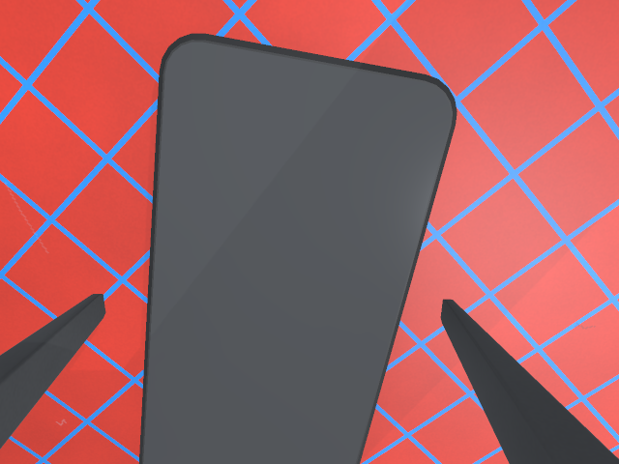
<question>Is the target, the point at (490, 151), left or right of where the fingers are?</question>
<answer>Right.</answer>
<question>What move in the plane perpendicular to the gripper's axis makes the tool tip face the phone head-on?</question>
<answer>Right: 0.2 cm, up: 1.5 cm.</answer>
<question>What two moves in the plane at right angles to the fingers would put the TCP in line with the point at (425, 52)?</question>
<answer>Right: 3.9 cm, up: 6.6 cm.</answer>
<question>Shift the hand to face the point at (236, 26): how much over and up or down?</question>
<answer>Left: 0.8 cm, up: 7.2 cm.</answer>
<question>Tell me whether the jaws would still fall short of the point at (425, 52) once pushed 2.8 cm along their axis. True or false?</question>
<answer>False.</answer>
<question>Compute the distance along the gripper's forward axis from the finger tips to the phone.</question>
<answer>0.5 cm.</answer>
